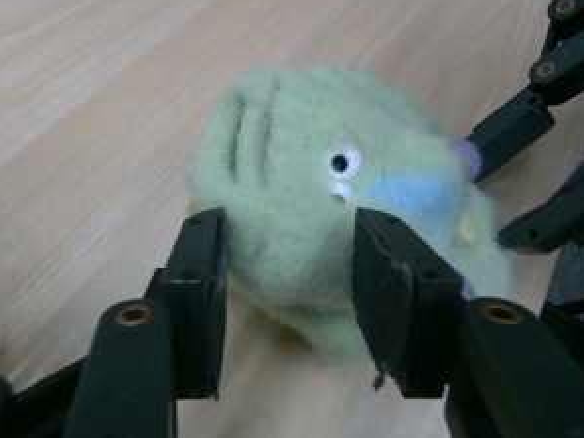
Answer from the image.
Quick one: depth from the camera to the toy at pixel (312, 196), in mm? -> Approx. 100 millimeters.
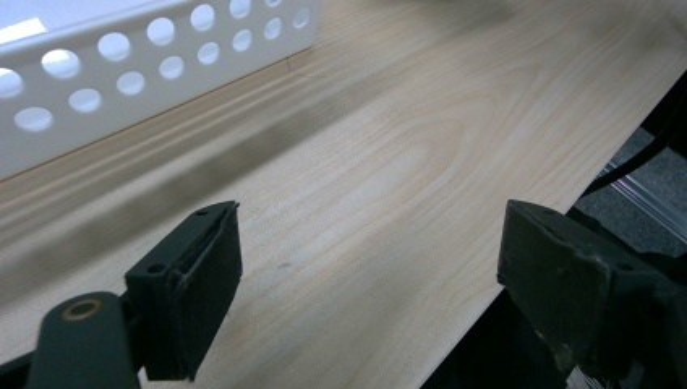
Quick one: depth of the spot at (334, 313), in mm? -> Approx. 118 millimeters.
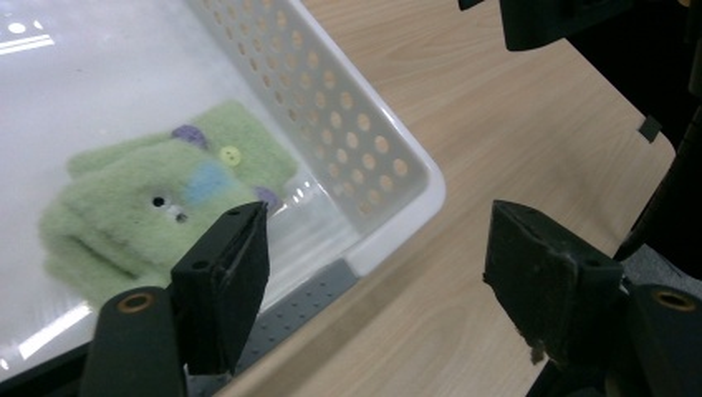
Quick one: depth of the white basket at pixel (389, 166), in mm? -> Approx. 182 millimeters.
